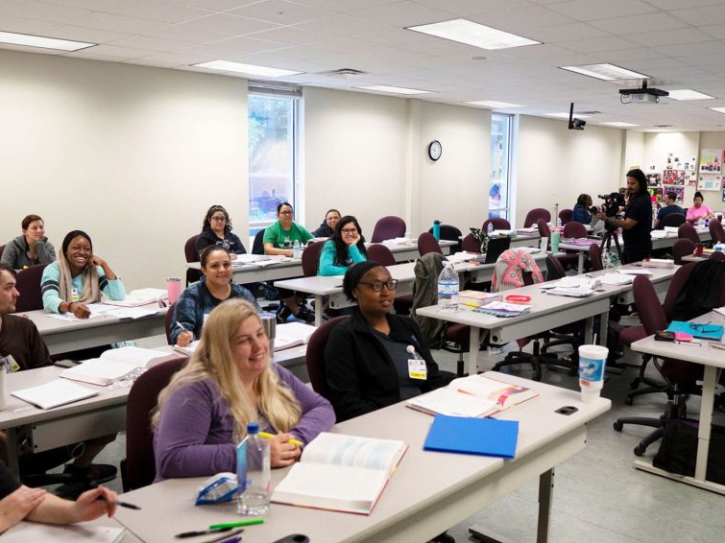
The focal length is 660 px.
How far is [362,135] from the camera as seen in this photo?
10454 mm

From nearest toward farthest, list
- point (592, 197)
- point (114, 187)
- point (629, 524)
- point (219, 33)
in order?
point (629, 524), point (219, 33), point (114, 187), point (592, 197)

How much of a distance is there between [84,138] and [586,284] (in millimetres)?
5801

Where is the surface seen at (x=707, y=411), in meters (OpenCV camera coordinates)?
(1.85, 0.75, 3.45)

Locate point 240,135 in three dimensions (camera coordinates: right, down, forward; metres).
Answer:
(-1.63, -1.83, 9.06)

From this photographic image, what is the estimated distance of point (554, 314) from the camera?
15.7ft

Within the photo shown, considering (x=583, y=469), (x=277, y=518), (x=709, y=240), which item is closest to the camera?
(x=277, y=518)

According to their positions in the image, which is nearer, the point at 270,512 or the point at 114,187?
the point at 270,512

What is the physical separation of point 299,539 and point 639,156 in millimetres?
17385

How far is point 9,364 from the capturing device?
3204mm

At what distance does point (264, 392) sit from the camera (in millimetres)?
2324

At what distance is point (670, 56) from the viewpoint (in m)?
6.15

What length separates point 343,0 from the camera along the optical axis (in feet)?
14.9

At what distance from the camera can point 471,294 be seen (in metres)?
4.99

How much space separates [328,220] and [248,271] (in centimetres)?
188

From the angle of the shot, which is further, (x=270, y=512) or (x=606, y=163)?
(x=606, y=163)

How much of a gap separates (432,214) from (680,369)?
7.99 m

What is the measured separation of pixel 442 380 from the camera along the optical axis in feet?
10.7

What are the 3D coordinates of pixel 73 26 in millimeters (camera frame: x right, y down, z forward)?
(-2398, -2042, 5709)

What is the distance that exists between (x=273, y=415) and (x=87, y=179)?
254 inches

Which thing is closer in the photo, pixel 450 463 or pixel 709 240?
pixel 450 463

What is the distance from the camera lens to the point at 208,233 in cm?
682

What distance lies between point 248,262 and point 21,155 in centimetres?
283
